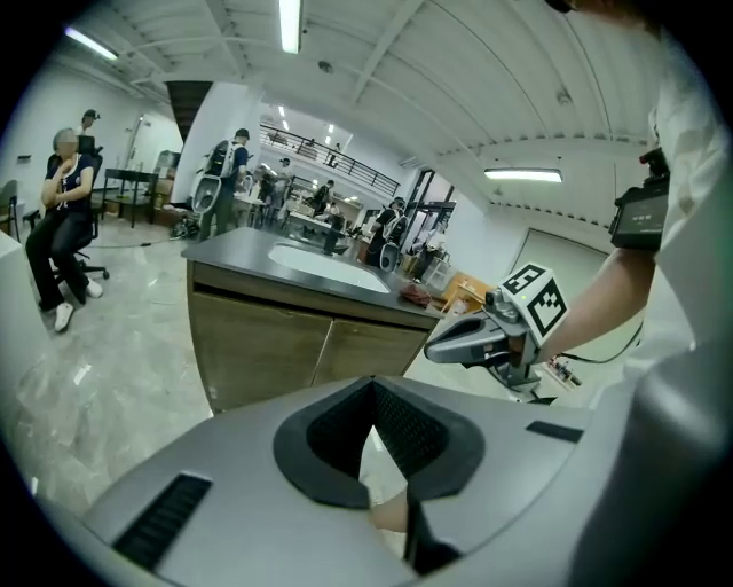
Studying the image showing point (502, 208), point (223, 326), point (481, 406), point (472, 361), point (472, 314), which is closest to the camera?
point (481, 406)

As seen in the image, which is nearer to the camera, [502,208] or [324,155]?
[502,208]

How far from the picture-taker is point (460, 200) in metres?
4.460

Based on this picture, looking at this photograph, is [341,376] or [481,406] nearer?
[481,406]

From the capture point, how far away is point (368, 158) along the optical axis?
5581 millimetres

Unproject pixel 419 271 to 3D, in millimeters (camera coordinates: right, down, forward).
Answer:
(1291, -523, 4315)

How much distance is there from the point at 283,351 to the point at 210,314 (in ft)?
0.757

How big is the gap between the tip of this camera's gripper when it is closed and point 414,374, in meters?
1.583

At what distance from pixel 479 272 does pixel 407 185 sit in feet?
15.626

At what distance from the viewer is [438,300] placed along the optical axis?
12.643 ft

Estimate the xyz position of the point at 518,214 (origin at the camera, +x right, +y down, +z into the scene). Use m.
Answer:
(3.392, -1.747, 3.034)

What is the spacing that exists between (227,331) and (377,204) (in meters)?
7.466

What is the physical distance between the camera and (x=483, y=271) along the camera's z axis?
364.4 cm

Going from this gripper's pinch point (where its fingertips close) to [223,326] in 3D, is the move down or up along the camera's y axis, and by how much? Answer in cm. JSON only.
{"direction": "down", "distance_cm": 3.9}

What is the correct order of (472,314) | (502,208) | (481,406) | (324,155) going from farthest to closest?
(324,155)
(502,208)
(472,314)
(481,406)

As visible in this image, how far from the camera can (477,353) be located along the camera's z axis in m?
0.188

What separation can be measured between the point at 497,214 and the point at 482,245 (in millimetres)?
879

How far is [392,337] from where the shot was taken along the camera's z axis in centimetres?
59.7

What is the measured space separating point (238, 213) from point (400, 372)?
3066mm

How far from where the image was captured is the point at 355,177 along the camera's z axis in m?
6.052

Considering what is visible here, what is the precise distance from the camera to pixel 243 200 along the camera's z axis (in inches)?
80.82

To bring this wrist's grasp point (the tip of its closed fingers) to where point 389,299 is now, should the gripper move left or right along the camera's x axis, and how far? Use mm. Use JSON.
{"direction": "right", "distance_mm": 60}

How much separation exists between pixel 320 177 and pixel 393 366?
7.130m

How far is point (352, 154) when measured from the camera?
538.9 centimetres

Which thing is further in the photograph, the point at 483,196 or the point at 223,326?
the point at 483,196

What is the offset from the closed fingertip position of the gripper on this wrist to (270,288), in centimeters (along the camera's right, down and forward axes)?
(-24.3, -6.1, 27.2)

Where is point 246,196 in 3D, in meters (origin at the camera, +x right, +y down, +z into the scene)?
(-1.915, -1.489, 2.182)
